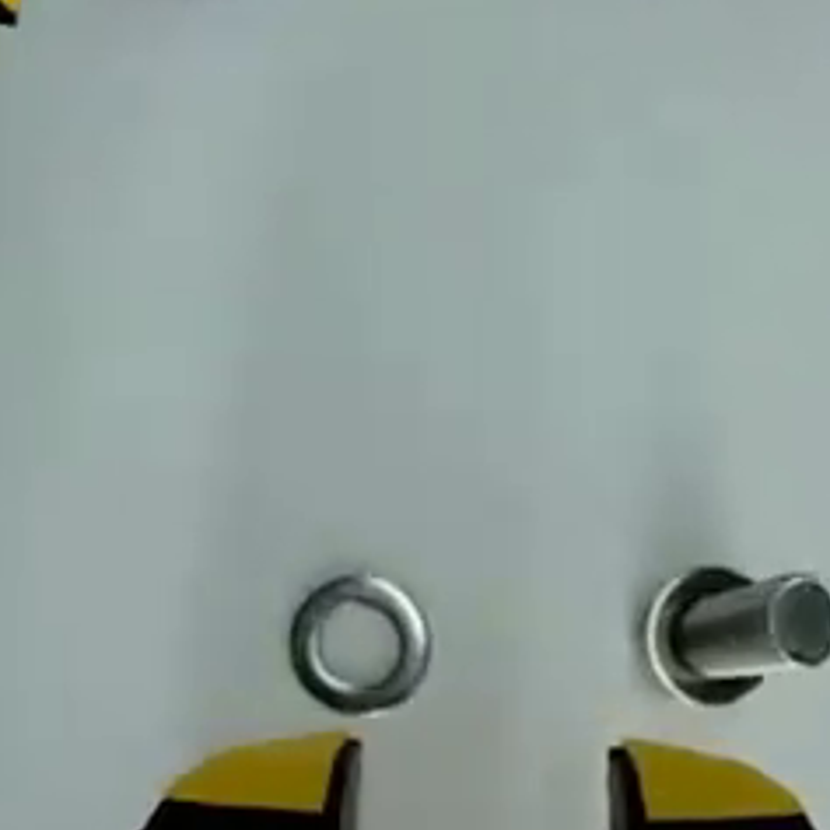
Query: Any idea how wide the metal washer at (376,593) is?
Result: 1.4in
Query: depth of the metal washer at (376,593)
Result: 7.4in
